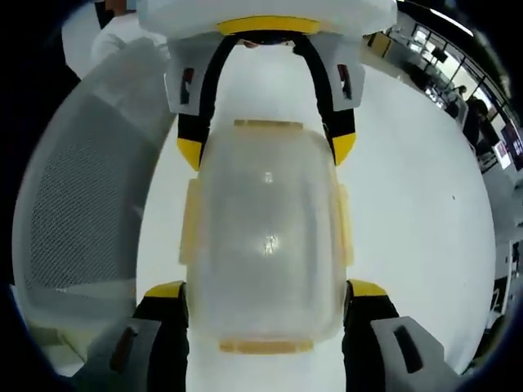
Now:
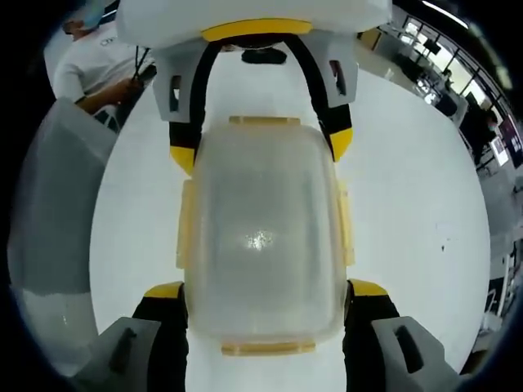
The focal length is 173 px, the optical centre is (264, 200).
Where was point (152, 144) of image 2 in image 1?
[237, 91]
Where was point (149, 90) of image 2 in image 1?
hidden
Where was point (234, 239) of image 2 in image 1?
moved
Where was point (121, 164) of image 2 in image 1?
hidden
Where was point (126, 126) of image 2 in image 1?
hidden
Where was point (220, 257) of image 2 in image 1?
moved
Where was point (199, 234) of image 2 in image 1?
moved
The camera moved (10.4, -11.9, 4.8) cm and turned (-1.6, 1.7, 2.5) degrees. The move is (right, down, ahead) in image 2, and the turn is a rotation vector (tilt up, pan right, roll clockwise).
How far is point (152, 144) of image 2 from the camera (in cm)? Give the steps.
Match in image 1: (237, 91)
Lens distortion: too large to triangulate
Depth by eye ≈ 21.2 cm
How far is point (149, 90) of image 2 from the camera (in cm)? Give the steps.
Match in image 1: hidden, so can't triangulate
Depth by eye ≈ 26.2 cm
